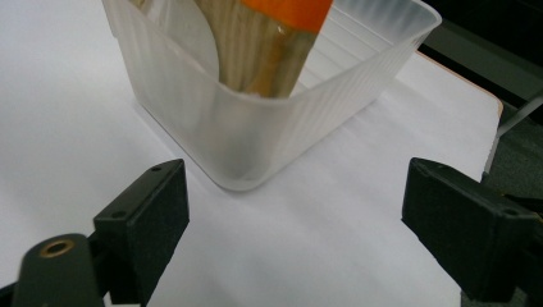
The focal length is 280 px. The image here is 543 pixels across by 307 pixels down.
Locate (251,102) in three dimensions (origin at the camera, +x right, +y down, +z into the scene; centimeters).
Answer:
(-0.8, -2.2, 12.2)

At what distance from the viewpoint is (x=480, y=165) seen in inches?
11.31

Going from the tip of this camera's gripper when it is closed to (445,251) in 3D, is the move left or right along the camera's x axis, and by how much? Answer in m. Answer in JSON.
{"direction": "right", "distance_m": 0.040}

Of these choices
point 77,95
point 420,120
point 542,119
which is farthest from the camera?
point 542,119

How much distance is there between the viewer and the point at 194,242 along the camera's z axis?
0.17 metres

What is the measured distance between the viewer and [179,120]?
0.579 ft

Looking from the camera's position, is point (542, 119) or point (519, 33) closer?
point (519, 33)

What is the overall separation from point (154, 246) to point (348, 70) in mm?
135

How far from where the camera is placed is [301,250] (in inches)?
7.17

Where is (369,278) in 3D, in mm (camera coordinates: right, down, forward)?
(65, 82, 182)

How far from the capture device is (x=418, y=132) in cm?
29.4

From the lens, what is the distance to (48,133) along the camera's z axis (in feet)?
0.61

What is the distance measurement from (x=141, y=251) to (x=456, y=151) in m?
0.32

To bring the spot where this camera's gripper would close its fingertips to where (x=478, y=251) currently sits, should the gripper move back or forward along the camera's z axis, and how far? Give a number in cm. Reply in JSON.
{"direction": "back", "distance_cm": 4.6}

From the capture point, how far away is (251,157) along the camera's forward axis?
0.508ft

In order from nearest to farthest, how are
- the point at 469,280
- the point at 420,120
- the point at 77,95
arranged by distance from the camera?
the point at 469,280
the point at 77,95
the point at 420,120

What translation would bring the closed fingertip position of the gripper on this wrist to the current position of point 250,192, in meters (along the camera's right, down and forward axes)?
(-0.023, 0.021, 0.086)

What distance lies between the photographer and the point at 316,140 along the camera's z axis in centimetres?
23.4

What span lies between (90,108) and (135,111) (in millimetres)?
31

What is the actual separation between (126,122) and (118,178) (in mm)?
50

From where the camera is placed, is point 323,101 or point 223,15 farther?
point 323,101

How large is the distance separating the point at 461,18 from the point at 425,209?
183.0cm

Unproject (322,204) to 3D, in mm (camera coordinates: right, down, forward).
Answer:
(38, 38, 208)

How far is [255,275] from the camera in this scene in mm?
165

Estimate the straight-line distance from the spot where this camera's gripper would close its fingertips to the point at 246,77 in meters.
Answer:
0.06

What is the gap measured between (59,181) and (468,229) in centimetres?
20.4

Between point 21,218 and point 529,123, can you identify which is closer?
point 21,218
